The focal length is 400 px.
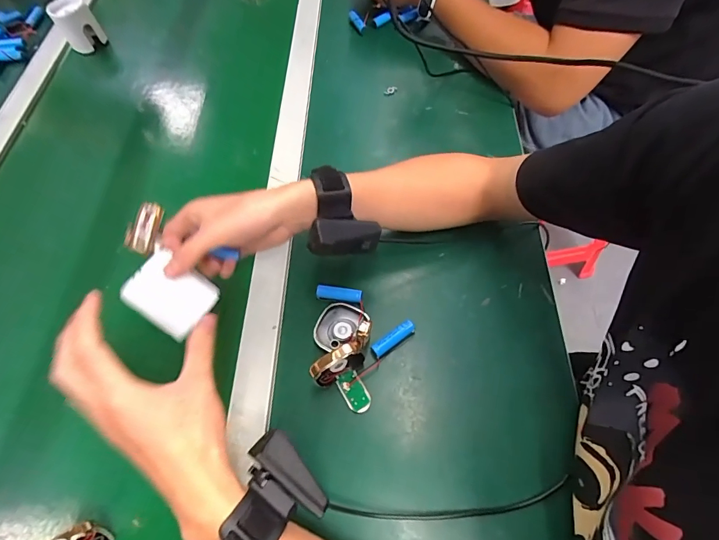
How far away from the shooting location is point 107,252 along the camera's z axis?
59.7 centimetres

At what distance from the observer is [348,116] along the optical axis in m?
0.590

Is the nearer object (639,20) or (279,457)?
(279,457)

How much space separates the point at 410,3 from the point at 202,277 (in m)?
0.598

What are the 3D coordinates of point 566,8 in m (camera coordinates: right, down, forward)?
(0.256, -0.324, 0.495)

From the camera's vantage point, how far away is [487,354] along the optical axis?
1.346ft

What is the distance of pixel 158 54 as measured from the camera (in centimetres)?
91.6

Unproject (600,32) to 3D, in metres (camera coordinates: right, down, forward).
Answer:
(0.292, -0.287, 0.484)

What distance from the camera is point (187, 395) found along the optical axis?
0.918 feet

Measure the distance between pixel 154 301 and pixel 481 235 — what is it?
1.152 ft

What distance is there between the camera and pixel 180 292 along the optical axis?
35.1 cm

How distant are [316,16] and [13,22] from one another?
566 millimetres

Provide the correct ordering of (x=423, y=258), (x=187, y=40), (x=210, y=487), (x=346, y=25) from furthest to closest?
(x=187, y=40)
(x=346, y=25)
(x=423, y=258)
(x=210, y=487)

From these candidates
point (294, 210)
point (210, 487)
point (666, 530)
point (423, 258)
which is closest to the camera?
point (666, 530)

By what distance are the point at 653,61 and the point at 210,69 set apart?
0.880m

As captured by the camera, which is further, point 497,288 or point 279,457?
point 497,288

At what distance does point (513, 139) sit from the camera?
0.565 m

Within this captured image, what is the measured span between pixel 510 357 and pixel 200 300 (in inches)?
12.05

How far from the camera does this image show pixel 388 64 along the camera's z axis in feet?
2.109

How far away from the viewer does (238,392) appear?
400 mm

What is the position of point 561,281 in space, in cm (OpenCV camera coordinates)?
(62.9, 3.7, 124.4)

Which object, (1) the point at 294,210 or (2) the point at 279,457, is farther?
(1) the point at 294,210

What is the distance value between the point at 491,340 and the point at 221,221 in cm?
29.2
